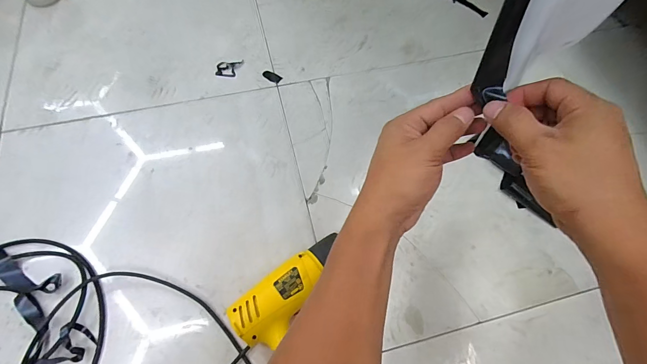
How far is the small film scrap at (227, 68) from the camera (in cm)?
80.3
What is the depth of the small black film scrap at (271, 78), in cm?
80.0
